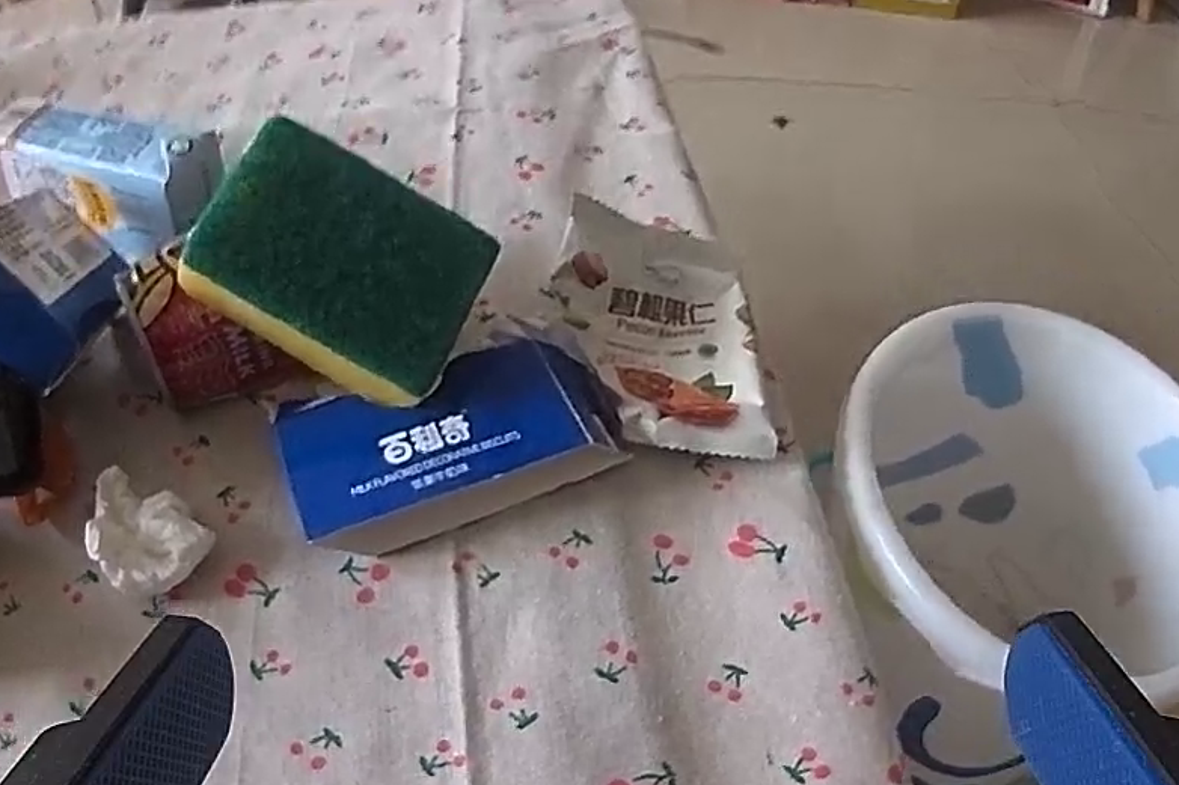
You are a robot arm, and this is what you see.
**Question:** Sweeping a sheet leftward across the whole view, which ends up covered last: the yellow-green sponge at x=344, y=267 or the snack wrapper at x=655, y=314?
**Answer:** the yellow-green sponge

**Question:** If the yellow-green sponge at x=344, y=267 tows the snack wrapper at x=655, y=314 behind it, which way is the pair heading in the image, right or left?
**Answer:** left

